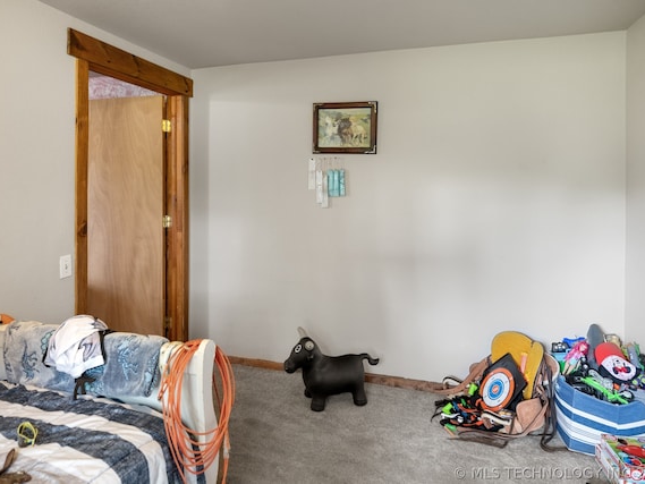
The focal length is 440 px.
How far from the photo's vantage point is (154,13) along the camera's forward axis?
7.94ft

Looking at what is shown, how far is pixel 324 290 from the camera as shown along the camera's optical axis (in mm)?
3306

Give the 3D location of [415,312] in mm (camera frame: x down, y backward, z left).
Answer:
(487, -3097, -642)

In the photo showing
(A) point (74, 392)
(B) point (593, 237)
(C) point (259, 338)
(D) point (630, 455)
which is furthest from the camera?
(C) point (259, 338)

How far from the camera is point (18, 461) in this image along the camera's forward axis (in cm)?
131

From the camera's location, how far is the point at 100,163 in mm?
3364

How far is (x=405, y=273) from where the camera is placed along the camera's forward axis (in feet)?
10.2

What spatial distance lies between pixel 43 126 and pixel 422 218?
2.30 metres

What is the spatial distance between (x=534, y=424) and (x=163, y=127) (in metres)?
3.13

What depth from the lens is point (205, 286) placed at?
11.8 ft

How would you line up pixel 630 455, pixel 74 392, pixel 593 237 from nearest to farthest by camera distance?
pixel 74 392 < pixel 630 455 < pixel 593 237

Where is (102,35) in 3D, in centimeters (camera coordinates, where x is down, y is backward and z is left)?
(-124, -264, 132)

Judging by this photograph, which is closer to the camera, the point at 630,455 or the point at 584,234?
the point at 630,455

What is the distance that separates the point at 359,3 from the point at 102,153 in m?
2.22

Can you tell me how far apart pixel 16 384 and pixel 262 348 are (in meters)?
1.83

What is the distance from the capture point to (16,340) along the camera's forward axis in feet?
6.22

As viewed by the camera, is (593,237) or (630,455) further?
(593,237)

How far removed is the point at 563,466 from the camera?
223 cm

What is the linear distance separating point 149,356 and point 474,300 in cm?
212

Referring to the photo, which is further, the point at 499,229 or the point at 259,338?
the point at 259,338

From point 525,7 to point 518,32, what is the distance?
37 cm

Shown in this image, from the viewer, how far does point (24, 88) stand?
85.5 inches

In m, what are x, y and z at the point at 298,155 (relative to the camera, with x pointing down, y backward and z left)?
(-0.64, -3.30, 0.18)
